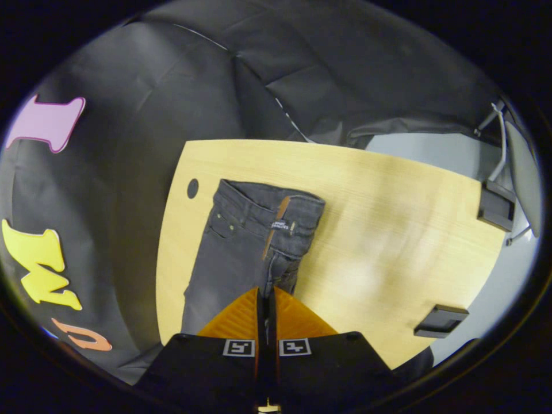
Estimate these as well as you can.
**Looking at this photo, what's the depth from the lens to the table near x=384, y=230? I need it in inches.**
7.9 in

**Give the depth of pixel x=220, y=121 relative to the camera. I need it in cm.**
52.9 cm

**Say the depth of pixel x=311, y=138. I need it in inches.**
37.8 in

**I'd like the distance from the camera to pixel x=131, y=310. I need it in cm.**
42.8 cm

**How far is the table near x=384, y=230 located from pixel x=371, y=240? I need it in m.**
0.023 m

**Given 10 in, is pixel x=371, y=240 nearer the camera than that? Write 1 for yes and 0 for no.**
1

